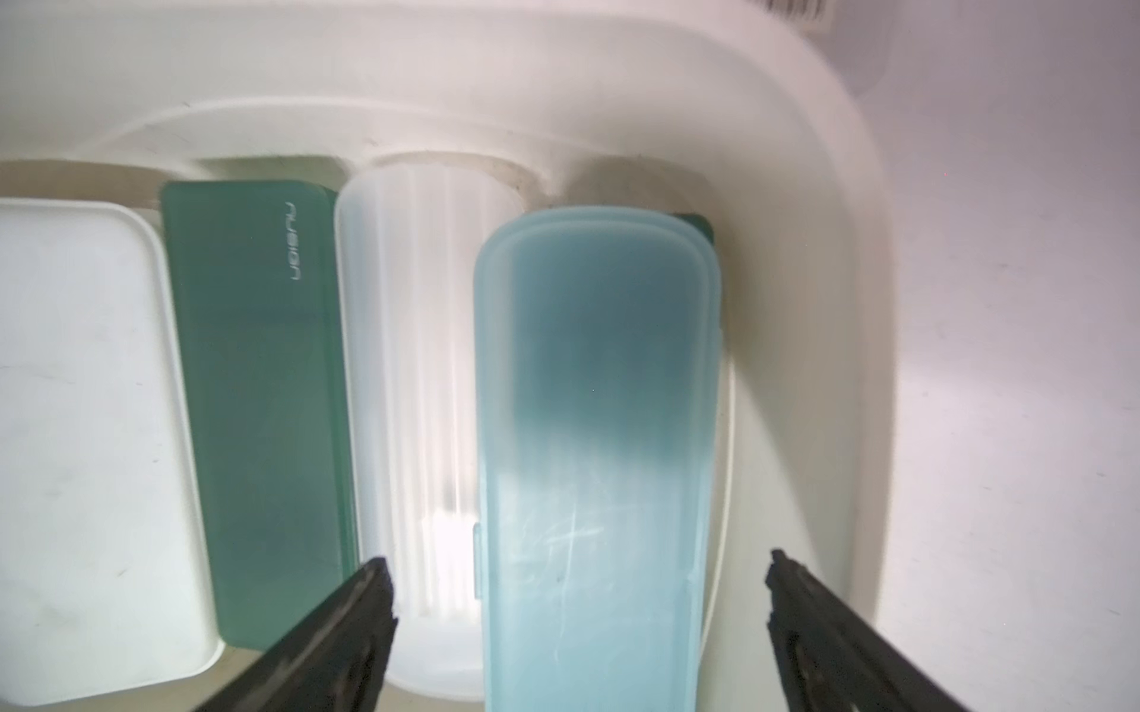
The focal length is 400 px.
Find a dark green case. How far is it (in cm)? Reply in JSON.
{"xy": [251, 250], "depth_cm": 15.4}
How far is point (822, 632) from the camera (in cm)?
7.5
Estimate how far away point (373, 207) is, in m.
0.150
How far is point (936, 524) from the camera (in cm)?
16.8
